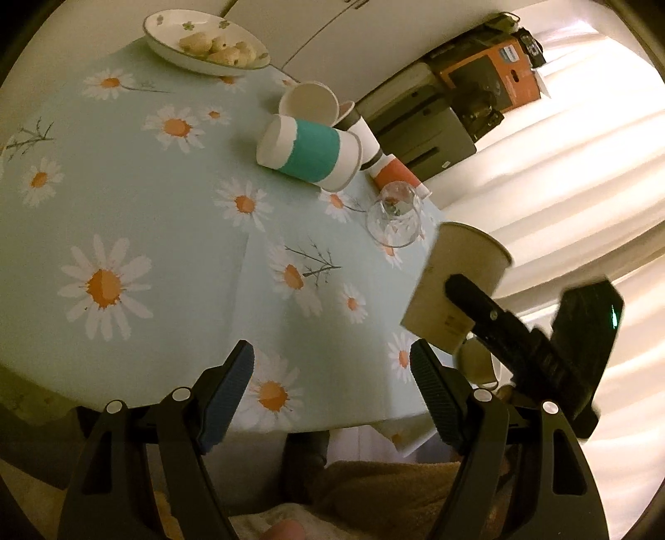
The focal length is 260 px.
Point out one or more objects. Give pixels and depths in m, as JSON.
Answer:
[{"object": "teal-banded paper cup", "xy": [309, 154], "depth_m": 0.218}]

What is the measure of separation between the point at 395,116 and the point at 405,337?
1226 mm

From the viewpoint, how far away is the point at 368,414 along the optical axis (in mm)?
223

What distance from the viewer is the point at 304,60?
1058mm

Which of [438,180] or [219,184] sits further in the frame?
[438,180]

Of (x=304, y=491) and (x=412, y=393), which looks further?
(x=304, y=491)

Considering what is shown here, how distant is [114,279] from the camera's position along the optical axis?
112 mm

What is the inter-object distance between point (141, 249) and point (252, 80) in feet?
0.971

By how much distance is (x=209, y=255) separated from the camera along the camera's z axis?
168 mm

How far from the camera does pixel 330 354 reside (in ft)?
0.714

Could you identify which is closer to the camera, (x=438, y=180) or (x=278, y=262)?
(x=278, y=262)

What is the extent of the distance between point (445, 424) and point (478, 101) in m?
1.329

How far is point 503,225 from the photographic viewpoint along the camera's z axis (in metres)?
0.943

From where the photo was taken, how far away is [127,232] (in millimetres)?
125

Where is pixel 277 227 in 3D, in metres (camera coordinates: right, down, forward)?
(-0.050, -0.046, 0.224)

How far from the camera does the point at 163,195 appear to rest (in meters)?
0.150

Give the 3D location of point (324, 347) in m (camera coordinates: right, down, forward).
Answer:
(-0.008, 0.059, 0.216)

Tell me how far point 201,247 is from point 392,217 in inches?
10.65
